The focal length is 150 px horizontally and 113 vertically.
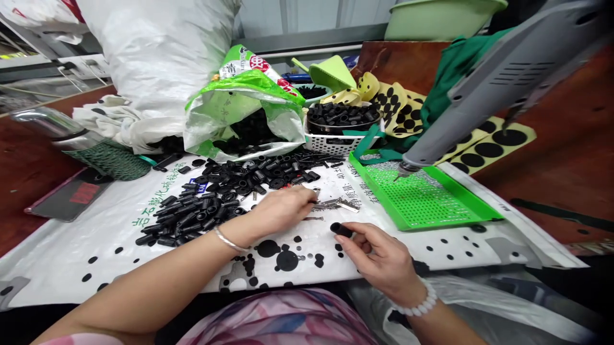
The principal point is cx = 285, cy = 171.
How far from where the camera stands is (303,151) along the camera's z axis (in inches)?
15.67

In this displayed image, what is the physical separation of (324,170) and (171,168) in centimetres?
45.5

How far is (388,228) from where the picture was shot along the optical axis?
0.263 metres

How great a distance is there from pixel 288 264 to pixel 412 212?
0.250 metres

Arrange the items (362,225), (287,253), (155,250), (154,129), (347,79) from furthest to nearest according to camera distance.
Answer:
1. (347,79)
2. (154,129)
3. (155,250)
4. (287,253)
5. (362,225)

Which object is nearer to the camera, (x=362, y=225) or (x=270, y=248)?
(x=362, y=225)

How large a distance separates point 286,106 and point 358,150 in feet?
0.659

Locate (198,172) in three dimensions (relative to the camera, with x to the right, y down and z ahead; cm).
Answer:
(-25.2, 0.5, 43.2)

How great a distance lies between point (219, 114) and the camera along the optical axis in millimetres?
306

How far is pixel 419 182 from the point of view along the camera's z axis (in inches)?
12.65

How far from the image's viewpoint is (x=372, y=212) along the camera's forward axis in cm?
28.6

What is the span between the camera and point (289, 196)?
0.214m

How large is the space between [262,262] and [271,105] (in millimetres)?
373

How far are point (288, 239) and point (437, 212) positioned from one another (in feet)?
0.915

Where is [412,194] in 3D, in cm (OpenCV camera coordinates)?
(25.6, 6.3, 30.1)

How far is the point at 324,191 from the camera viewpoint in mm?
336

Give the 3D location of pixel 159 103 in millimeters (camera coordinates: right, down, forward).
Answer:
(-341, -244, 404)

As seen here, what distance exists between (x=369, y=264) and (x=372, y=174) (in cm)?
24.4

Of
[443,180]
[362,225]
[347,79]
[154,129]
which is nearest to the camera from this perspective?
[362,225]

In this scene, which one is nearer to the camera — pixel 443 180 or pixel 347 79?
pixel 443 180

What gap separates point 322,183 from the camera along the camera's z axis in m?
0.356

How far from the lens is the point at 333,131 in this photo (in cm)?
43.6
